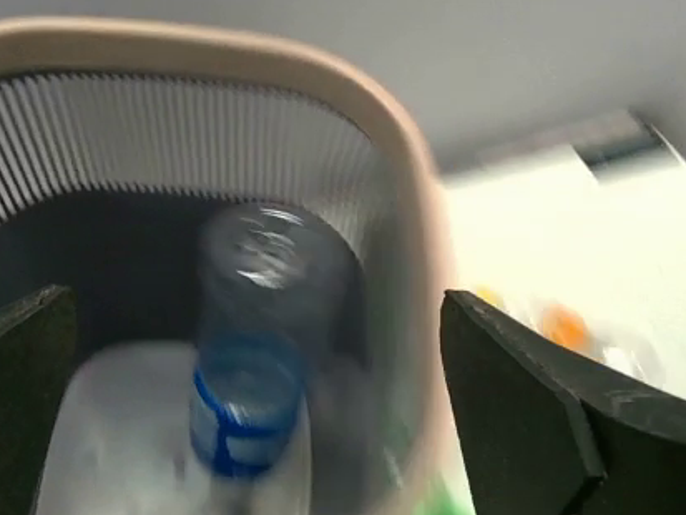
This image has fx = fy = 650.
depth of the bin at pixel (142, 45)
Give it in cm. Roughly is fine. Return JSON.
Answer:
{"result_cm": 32}
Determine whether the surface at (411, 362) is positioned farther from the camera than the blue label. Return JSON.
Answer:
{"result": false}
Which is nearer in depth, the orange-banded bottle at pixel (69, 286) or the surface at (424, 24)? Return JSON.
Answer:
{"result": null}
